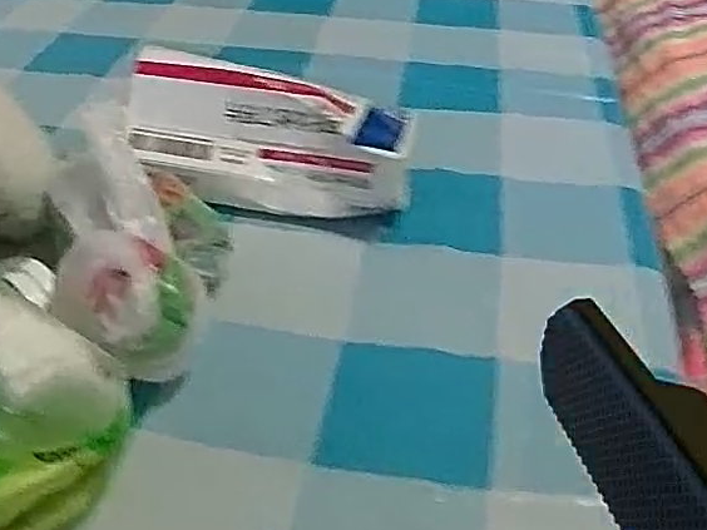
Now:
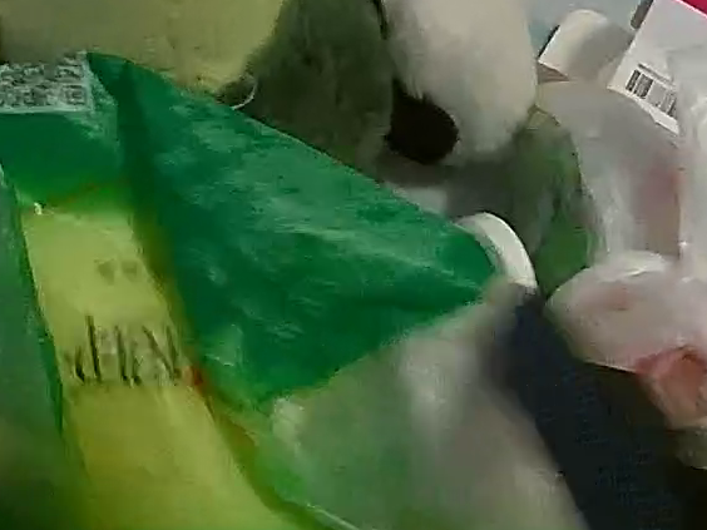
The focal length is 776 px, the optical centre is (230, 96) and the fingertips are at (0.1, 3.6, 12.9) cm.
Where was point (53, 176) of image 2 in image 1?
out of view
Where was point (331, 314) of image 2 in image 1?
out of view
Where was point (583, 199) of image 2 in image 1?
[64, 220]
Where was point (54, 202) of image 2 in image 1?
out of view
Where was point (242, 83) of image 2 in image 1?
out of view
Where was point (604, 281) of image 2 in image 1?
[67, 255]
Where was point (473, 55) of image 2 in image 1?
out of view
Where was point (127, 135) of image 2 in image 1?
out of view
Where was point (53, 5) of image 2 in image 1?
out of view
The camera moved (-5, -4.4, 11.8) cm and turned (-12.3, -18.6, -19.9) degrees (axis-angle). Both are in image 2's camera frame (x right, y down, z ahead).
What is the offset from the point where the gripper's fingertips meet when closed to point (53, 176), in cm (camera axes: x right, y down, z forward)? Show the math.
Same point in image 1: out of view, so can't triangulate
Depth: about 11.1 cm
Right of the camera = (x - centre x) * depth / focal length = (53 - 230) * 11.1 / 776 = -2.5 cm
Down from the camera = (y - centre y) * depth / focal length = (176 - 96) * 11.1 / 776 = 1.1 cm
From the fingertips = (right, down, depth) - fingertips = (-2.5, 1.1, 11.1) - (0.1, 3.6, 12.9) = (-2.6, -2.5, -1.8) cm
Would the fingertips close on that exact spot? no
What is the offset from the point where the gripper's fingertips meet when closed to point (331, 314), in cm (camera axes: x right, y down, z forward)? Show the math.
Same point in image 1: out of view, so can't triangulate
Depth: about 10.4 cm
Right of the camera = (x - centre x) * depth / focal length = (331 - 230) * 10.4 / 776 = 1.4 cm
Down from the camera = (y - centre y) * depth / focal length = (314 - 96) * 10.4 / 776 = 2.9 cm
From the fingertips = (right, down, depth) - fingertips = (1.4, 2.9, 10.4) - (0.1, 3.6, 12.9) = (1.3, -0.7, -2.5) cm
Would the fingertips close on that exact spot? maybe
